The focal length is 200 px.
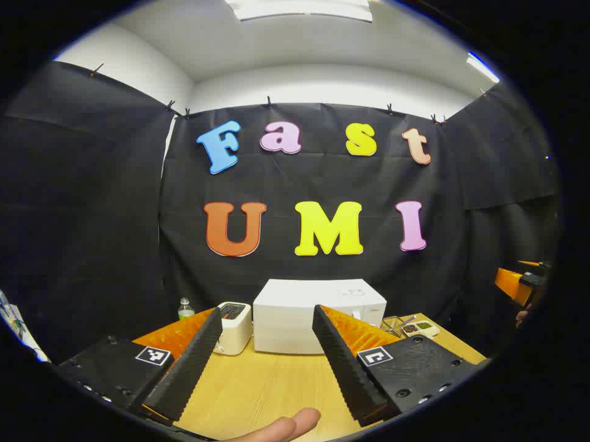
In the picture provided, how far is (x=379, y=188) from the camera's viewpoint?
918 mm

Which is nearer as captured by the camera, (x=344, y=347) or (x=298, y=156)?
(x=344, y=347)

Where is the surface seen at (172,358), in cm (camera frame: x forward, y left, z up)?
(5.4, 5.2, -7.2)

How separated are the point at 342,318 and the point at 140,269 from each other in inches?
36.34

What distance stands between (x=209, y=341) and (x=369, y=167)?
3.358 ft

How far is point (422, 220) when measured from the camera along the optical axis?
0.884 meters

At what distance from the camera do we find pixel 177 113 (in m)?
0.863

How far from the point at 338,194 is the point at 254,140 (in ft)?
1.756

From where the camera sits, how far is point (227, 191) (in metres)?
0.894

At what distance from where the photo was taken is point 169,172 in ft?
2.728

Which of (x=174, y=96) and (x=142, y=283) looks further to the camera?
(x=174, y=96)

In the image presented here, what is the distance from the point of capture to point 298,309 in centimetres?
47.7

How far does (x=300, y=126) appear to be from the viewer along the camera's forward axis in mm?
960

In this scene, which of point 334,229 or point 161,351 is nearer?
point 161,351

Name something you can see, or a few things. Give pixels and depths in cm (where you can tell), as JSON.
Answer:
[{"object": "green-capped bottle", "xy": [185, 308], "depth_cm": 51.1}, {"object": "white toaster", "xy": [233, 327], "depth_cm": 46.2}, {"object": "white microwave oven", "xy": [310, 316]}]

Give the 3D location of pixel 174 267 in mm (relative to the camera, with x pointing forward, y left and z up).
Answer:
(810, 584, -265)

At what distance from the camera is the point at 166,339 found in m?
0.073

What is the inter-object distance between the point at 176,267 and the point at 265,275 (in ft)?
1.460
